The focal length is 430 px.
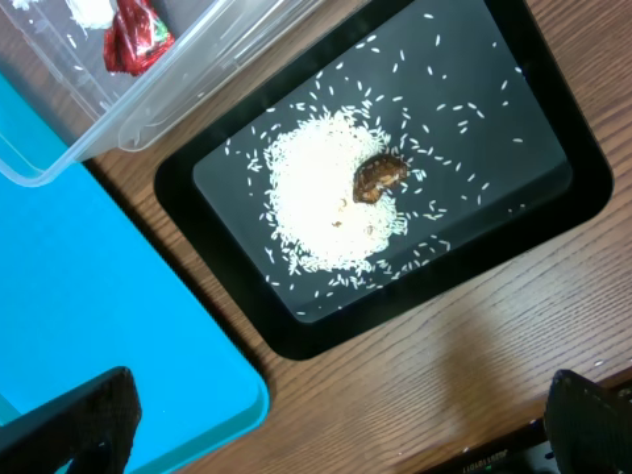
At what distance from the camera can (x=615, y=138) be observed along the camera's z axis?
277 millimetres

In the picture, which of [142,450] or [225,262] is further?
[142,450]

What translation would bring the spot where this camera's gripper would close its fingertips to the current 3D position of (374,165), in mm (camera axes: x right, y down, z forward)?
(35, -84, 197)

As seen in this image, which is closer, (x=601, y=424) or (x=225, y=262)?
(x=601, y=424)

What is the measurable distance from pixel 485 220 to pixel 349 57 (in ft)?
0.50

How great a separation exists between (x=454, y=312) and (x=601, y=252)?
117 mm

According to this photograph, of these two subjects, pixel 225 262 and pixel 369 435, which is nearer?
pixel 225 262

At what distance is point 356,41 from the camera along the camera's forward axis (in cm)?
28.8

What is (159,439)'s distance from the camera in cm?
46.3

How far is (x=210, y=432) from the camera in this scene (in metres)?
0.44

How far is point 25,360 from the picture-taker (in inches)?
18.09

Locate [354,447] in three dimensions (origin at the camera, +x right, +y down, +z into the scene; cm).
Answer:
(3.8, 20.5, 41.6)

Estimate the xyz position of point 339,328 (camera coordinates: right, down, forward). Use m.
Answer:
(0.020, 0.076, 0.356)

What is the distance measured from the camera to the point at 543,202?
11.77 inches

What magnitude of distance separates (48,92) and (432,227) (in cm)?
32.2

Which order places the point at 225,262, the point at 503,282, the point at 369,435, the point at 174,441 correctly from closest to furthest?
the point at 503,282, the point at 225,262, the point at 369,435, the point at 174,441

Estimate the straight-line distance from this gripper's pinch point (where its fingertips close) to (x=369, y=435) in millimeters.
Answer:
352

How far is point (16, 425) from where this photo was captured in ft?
0.23

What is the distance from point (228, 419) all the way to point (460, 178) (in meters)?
0.32

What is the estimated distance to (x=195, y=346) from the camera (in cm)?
41.0

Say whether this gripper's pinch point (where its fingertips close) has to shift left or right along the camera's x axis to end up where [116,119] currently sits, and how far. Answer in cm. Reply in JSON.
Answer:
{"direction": "left", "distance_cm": 11.6}

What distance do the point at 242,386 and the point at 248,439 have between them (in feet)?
0.22

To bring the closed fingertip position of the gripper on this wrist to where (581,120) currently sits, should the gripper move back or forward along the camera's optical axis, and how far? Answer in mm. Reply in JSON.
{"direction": "forward", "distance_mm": 154}

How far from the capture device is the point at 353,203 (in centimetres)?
32.5

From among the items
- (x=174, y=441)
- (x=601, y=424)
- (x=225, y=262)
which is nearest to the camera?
(x=601, y=424)

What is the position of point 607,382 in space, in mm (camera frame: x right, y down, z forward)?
(242, 121, 339)

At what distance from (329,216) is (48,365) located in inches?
13.62
